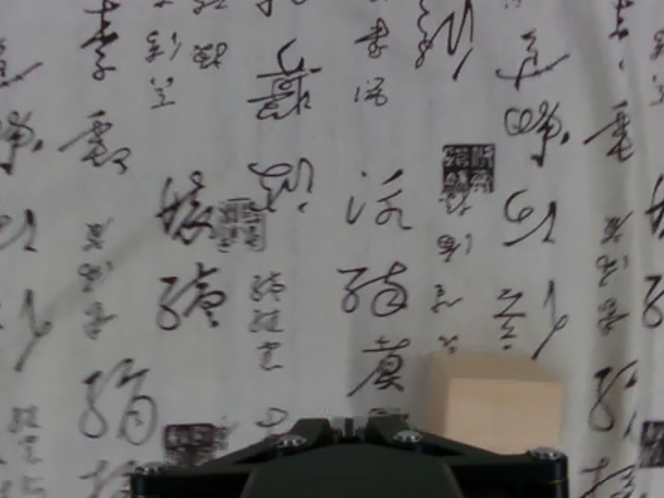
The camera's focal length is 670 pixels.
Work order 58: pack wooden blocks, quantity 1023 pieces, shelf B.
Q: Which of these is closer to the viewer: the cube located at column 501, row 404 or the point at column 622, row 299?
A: the cube located at column 501, row 404
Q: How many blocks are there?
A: one block
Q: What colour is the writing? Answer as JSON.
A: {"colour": "black"}
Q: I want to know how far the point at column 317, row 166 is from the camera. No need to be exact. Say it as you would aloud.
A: three hundred ninety-three millimetres
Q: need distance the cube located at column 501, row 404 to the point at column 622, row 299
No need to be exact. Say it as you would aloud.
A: one hundred twelve millimetres
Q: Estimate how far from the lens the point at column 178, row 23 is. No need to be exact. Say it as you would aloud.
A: three hundred eighty-six millimetres
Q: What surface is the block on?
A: a pale sheet with calligraphy
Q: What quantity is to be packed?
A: 1023 pieces
